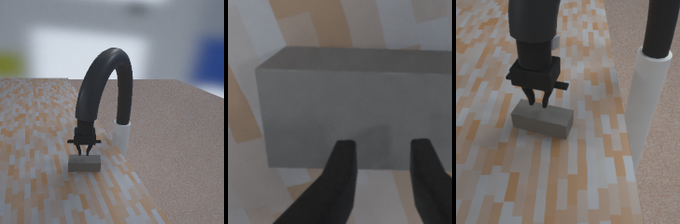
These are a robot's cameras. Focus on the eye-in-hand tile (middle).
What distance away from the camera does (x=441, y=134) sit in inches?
4.47

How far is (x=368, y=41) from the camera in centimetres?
13.7

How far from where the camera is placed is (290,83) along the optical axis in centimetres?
11.3

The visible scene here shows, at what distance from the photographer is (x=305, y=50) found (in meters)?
0.136

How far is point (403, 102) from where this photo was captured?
0.359 feet

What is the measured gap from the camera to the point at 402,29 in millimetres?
132
